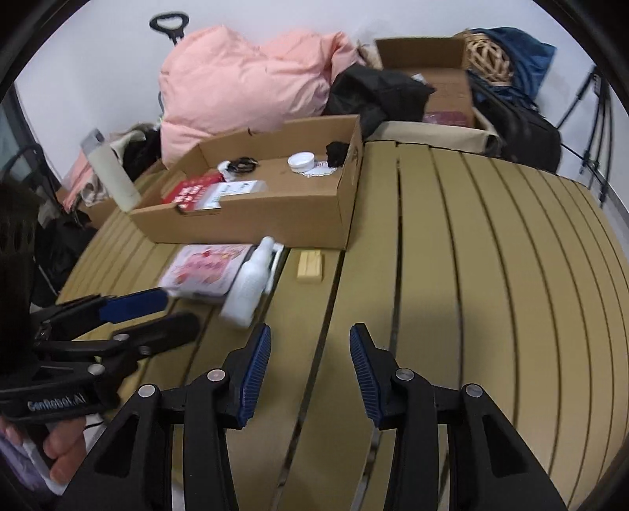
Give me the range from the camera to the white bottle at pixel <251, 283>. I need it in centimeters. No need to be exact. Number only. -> 21
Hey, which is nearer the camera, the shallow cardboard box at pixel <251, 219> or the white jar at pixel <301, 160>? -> shallow cardboard box
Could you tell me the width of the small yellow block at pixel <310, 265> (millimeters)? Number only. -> 24
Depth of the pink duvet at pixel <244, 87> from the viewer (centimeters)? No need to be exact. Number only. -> 33
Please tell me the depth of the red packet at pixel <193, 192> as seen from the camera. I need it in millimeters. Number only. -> 321
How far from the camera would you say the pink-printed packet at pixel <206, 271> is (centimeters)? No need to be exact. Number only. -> 24
